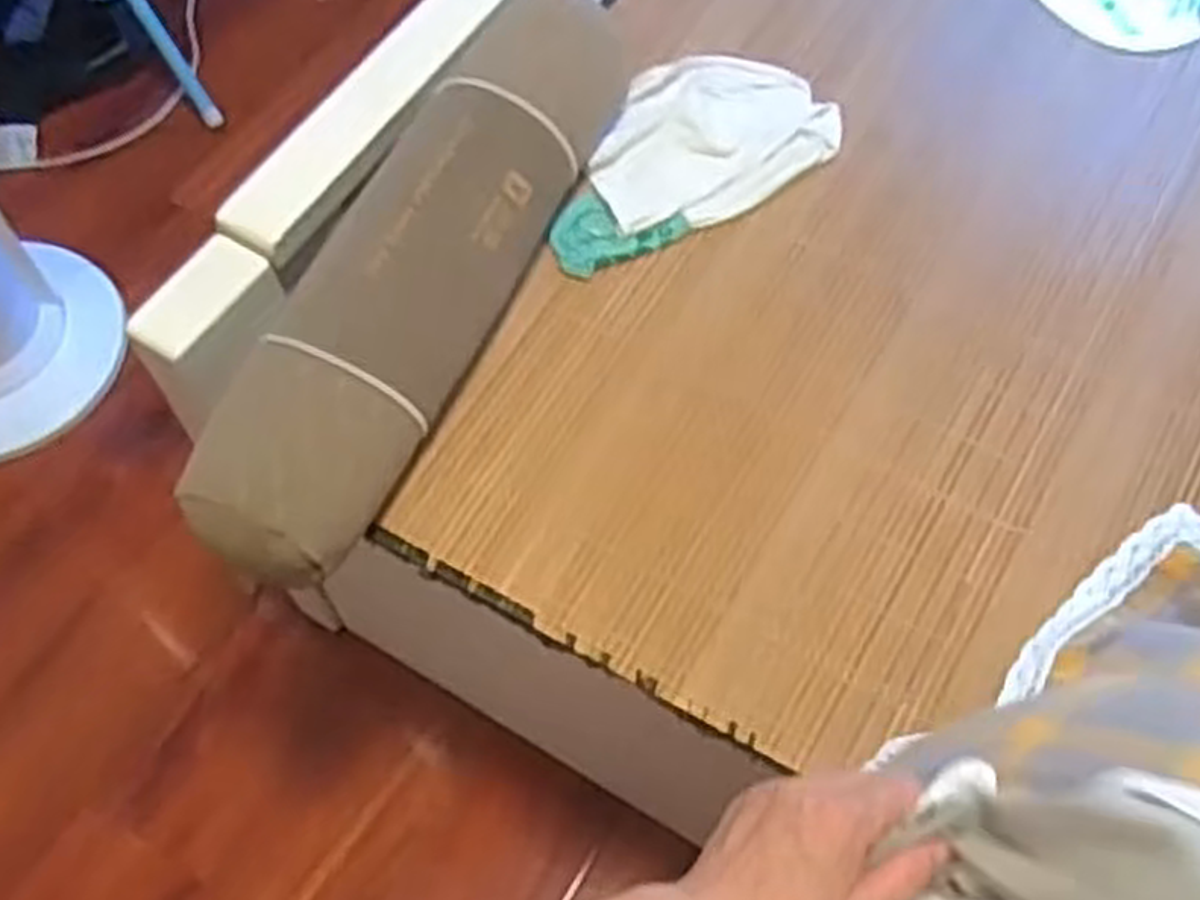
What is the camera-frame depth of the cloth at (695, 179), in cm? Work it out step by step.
Edges: (549, 234), (841, 113)
Real span parallel to the image plane ~ 24.3 cm
Span in the image = sqrt((841 - 549)**2 + (234 - 113)**2) = 316 px
Focal length ~ 1210 px
Depth = focal length * real span / span in the image = 1210 * 24.3 / 316 = 93.0 cm
